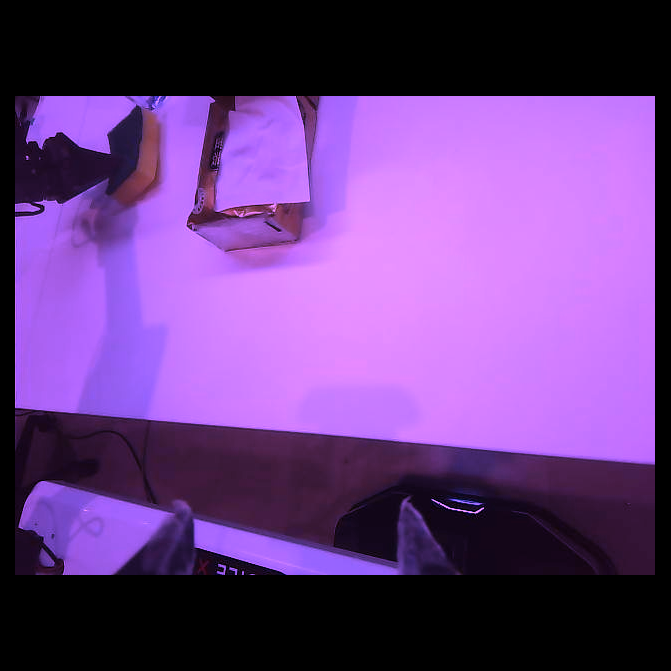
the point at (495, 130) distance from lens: 13.9 inches
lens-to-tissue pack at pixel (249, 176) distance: 15.7 inches
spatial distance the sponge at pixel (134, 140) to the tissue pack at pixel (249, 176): 10.3 inches
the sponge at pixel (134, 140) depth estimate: 22.2 inches
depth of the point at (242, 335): 17.3 inches
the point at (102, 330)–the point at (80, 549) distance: 9.7 inches
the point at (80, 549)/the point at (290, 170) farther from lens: the point at (80, 549)
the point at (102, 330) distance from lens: 22.0 inches
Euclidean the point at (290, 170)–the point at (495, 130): 6.6 inches
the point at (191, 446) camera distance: 58.1 inches
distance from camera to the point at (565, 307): 11.8 inches
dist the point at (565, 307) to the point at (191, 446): 54.6 inches
